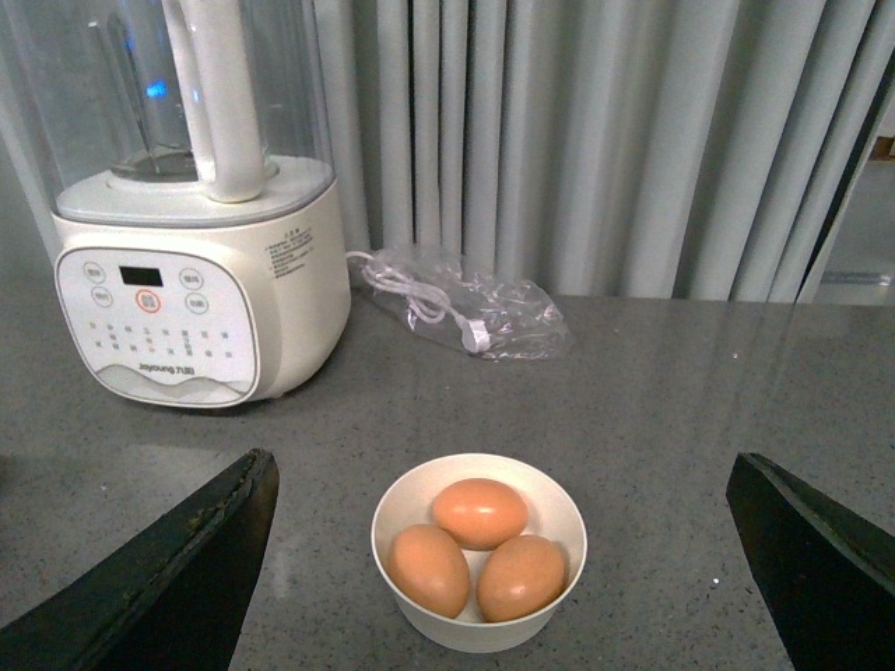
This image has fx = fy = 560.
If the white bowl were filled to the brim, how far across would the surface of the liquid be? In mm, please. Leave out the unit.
110

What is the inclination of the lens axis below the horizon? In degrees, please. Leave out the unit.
30

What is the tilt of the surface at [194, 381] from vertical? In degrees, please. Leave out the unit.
1

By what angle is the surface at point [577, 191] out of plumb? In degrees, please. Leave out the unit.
2

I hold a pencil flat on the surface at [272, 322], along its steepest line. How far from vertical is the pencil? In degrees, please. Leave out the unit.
0

